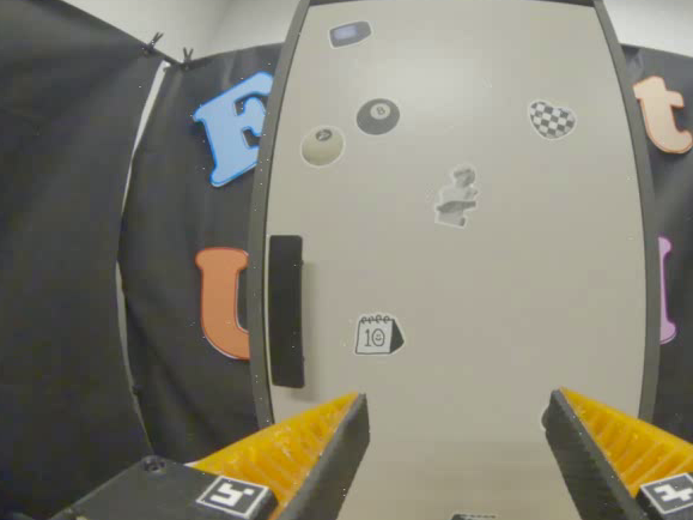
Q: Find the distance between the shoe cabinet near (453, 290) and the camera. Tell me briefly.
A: The camera is 12.5 inches from the shoe cabinet near (453, 290).
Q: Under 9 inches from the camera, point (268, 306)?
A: No
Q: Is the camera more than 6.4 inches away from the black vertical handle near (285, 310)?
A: Yes
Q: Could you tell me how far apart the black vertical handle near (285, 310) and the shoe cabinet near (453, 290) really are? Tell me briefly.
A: Roughly 5.9 inches.
